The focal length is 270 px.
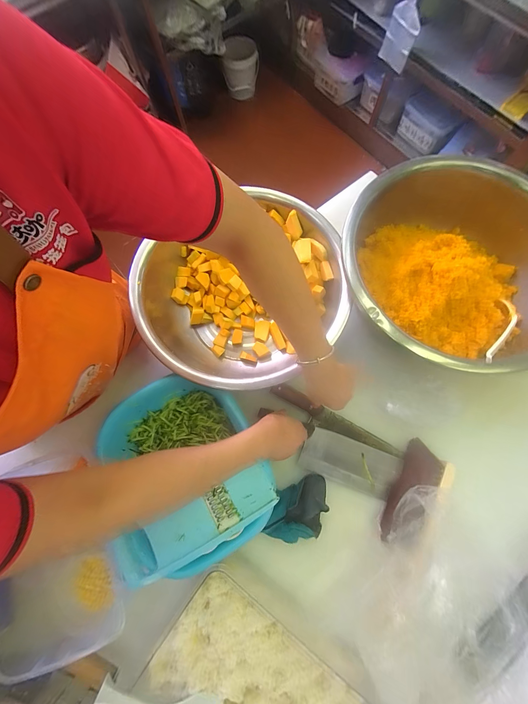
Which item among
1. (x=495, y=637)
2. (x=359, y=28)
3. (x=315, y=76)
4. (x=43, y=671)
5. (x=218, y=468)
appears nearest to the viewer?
(x=218, y=468)

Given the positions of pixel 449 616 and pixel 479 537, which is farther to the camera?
pixel 479 537

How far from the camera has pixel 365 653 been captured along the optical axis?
17.09 inches

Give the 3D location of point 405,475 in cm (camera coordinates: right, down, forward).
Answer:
(29.0, 25.3, 54.9)

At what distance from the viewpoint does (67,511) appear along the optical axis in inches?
10.56

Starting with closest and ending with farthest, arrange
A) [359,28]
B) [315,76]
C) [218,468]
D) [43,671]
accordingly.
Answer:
[218,468], [43,671], [359,28], [315,76]

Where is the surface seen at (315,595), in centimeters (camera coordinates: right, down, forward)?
(9.4, 44.7, 49.1)

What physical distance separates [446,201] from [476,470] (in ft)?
2.34

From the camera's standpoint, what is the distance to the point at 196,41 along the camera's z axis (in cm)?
127.4

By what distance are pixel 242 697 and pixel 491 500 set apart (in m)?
0.56

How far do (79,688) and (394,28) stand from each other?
244.0 cm

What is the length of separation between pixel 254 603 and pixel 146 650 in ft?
0.79

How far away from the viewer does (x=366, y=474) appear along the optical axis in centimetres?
55.2

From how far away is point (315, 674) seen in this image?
43.1 cm

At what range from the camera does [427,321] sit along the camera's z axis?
1.734ft

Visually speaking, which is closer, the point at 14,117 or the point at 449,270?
the point at 14,117

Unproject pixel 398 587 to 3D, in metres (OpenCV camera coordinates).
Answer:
(0.219, 0.382, 0.434)

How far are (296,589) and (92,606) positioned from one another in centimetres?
36.7

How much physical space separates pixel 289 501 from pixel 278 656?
8.89 inches

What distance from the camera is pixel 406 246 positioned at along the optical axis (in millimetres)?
573

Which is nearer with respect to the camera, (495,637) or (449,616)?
(449,616)

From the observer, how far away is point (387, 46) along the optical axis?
129.9cm

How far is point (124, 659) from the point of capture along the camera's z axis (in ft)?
1.54
